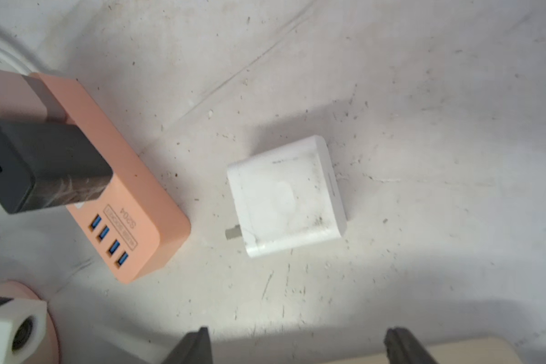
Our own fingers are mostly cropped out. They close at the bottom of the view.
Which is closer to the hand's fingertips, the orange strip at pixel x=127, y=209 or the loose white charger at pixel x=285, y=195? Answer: The loose white charger.
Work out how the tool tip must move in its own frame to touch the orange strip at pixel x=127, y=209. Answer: Left by 0.111 m, down by 0.022 m and forward by 0.108 m.
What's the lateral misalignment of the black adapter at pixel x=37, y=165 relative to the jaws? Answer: Left by 0.138 m.
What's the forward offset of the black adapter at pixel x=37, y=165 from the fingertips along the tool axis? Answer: 0.083 m.
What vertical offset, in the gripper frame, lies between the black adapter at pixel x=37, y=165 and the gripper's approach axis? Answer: Up by 0.018 m.
